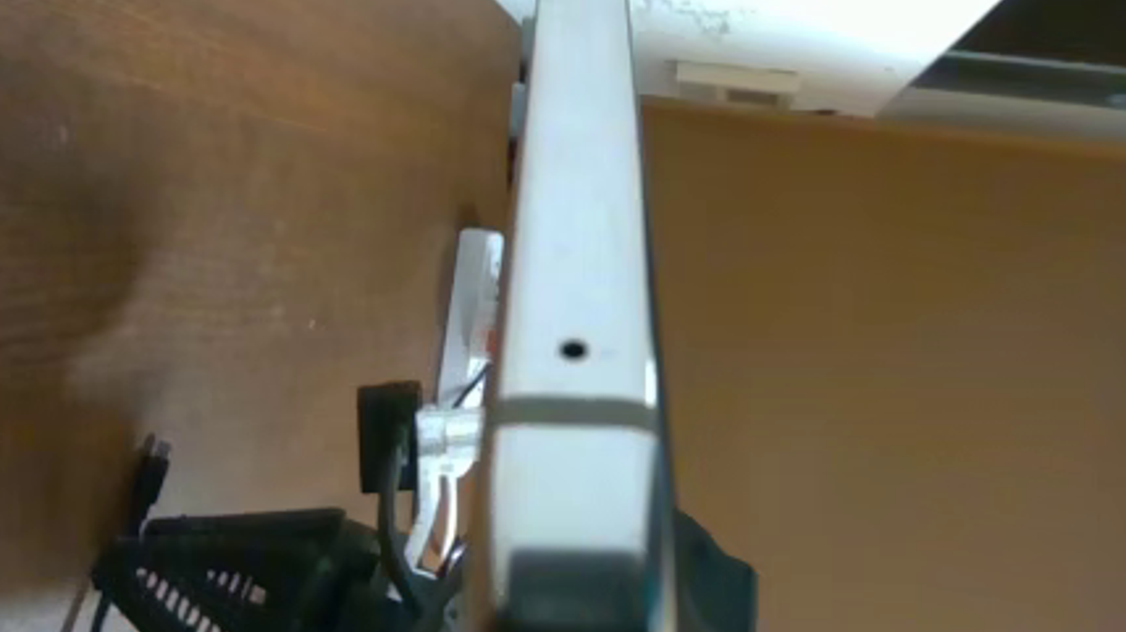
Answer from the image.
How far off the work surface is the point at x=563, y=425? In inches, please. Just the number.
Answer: 8.3
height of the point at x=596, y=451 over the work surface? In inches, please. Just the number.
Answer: 8.5
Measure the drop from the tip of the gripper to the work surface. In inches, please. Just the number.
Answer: 8.3
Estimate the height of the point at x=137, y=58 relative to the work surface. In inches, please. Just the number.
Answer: 0.0
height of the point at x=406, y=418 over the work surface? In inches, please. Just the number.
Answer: 4.3
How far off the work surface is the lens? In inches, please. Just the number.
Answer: 8.8
